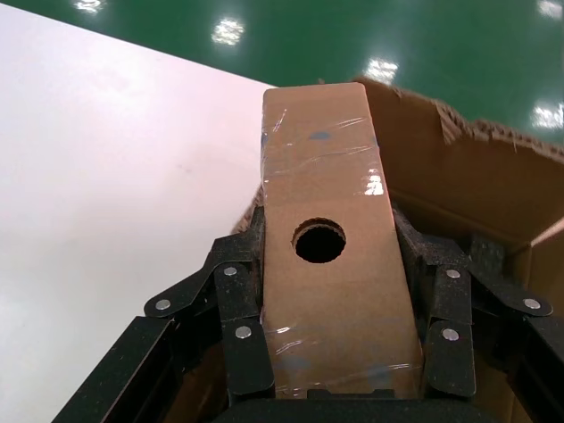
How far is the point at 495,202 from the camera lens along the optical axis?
0.428 m

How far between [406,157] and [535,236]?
0.610ft

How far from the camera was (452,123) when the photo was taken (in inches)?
14.50

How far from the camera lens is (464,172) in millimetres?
411

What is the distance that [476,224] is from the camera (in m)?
0.471

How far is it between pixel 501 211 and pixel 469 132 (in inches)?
4.95

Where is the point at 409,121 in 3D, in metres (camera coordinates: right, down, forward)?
(0.130, -0.092, 0.390)

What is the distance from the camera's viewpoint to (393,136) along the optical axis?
416mm

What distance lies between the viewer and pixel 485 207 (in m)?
0.444

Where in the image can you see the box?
[332, 293]

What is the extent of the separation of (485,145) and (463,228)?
0.148 m

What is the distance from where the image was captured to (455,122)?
0.368m

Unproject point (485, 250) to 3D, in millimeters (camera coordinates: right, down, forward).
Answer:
(253, 48, 464)

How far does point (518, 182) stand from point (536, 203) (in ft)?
0.127

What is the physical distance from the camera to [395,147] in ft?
1.404
